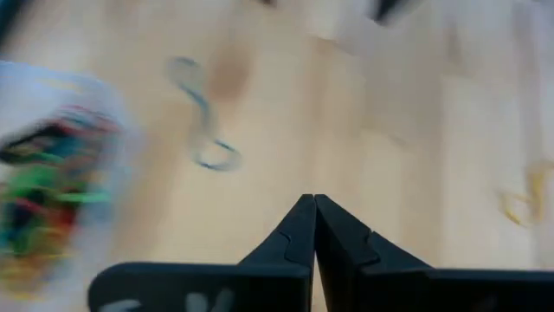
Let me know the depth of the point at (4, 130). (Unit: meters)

about 0.295 meters

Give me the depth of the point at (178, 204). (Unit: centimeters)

about 28.2 centimeters

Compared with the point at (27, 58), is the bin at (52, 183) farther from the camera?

no

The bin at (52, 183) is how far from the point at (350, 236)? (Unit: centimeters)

about 28.9 centimeters

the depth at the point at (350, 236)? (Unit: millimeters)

about 71 millimeters

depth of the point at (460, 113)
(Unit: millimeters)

about 329 millimeters

